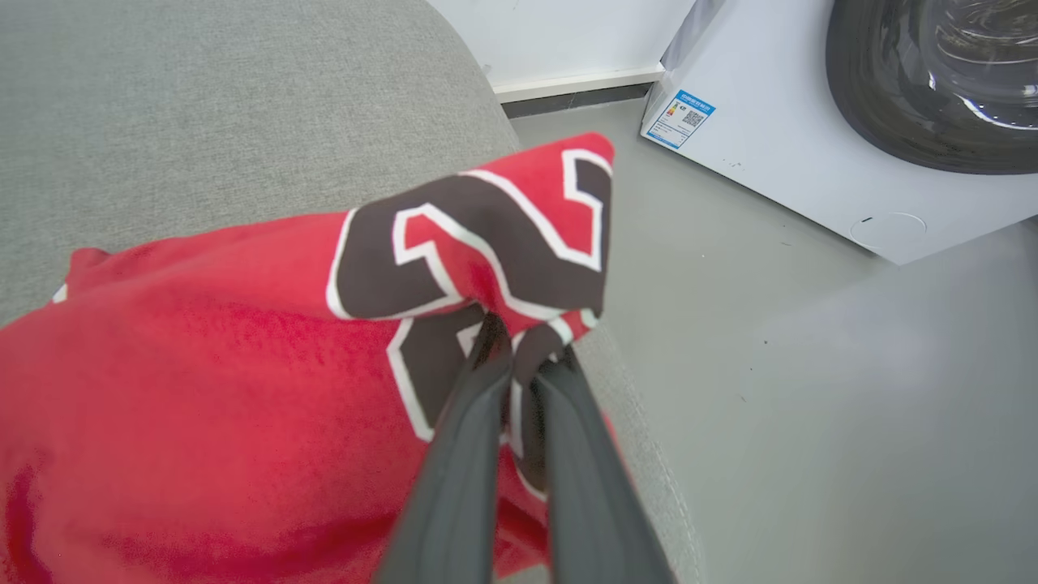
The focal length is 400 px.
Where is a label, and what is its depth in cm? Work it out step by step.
Location: (690, 110)
Opposite edges: (662, 143), (698, 99)
Apparent size = √((698 - 662)² + (143 - 99)²) = 57 px
True size ≈ 9.9 cm
Depth = focal length × true size / apparent size = 400 × 9.9 / 57 = 69.5 cm
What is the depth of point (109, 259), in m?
0.158
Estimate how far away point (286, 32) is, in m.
0.234
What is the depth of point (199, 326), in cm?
14.6
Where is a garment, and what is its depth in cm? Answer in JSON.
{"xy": [229, 371], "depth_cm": 14.6}
